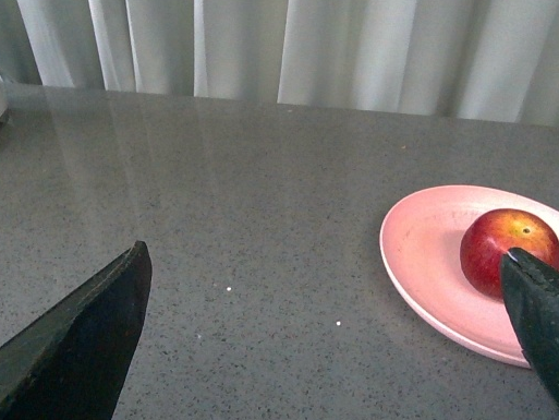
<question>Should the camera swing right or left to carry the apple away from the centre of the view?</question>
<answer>Left</answer>
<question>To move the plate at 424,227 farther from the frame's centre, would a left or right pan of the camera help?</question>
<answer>Left</answer>
